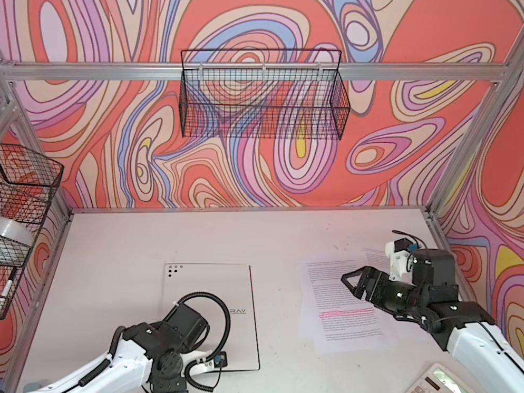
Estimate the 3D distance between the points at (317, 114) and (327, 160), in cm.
16.0
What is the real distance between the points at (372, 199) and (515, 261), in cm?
46.0
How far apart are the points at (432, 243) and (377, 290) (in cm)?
54.4
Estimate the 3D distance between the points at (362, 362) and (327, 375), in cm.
9.7
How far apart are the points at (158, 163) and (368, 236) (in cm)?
66.9
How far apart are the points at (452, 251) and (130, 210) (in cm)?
103.0
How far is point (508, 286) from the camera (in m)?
0.945
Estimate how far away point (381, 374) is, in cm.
90.0
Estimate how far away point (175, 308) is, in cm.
69.5
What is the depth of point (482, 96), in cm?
100.0
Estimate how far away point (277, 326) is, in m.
0.972
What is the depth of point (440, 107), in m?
1.036
